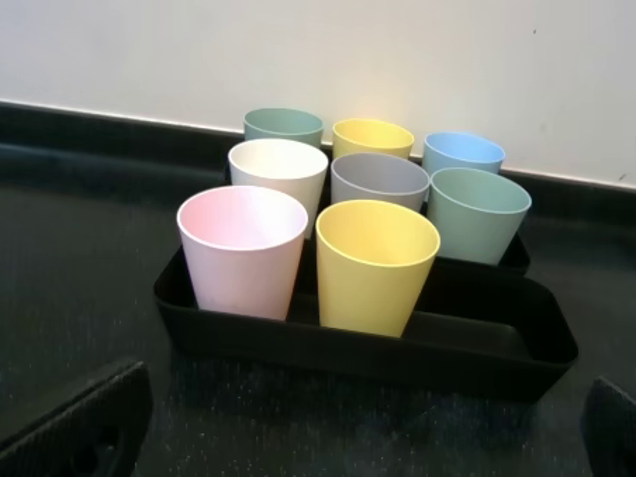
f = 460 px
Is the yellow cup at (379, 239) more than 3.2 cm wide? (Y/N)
Y

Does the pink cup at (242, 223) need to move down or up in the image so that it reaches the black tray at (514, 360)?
Down

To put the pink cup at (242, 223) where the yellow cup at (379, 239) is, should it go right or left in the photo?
Right

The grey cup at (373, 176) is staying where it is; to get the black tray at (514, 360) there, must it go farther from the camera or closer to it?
Farther

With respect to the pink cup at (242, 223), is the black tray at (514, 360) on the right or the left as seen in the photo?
Right

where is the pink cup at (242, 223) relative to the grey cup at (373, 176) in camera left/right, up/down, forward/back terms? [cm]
Left by 9.4 cm, then down by 4.5 cm, then back by 7.8 cm

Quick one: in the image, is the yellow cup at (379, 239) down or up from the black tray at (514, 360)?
Up

